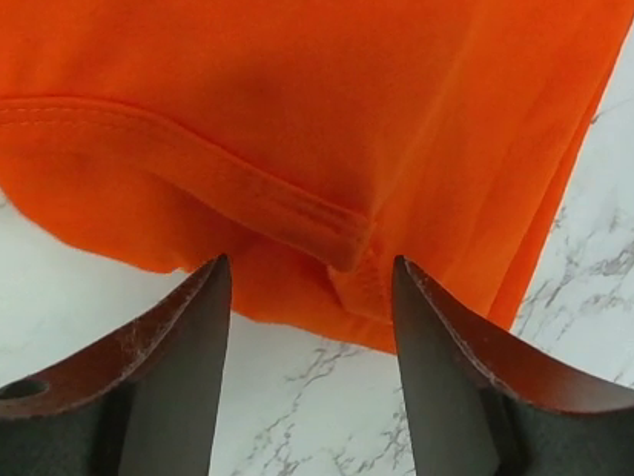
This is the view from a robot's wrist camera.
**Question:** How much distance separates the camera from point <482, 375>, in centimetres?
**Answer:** 8.0 centimetres

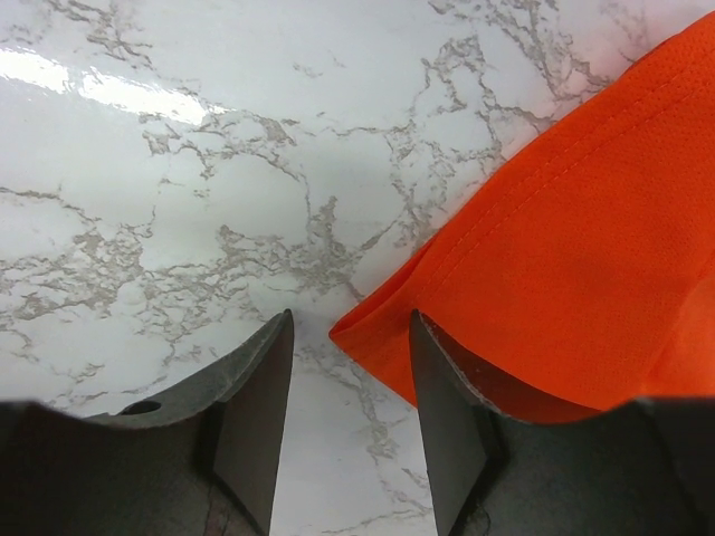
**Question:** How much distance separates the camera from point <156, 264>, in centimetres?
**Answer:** 13.8 centimetres

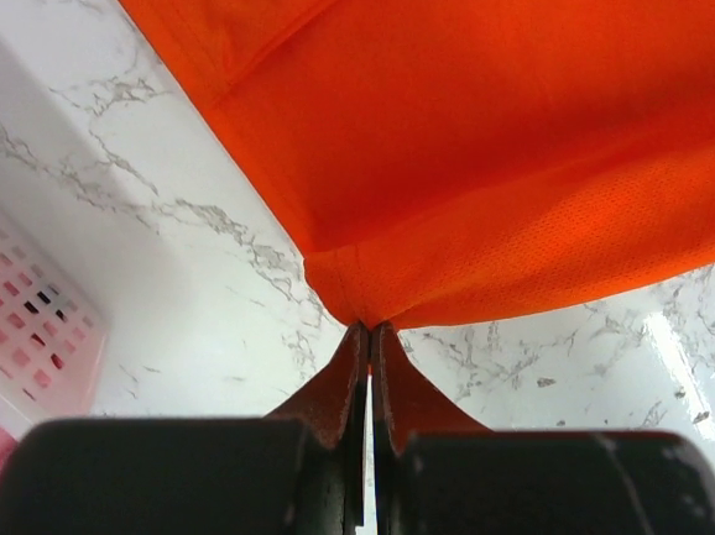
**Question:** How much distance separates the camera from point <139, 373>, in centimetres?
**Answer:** 26.9 centimetres

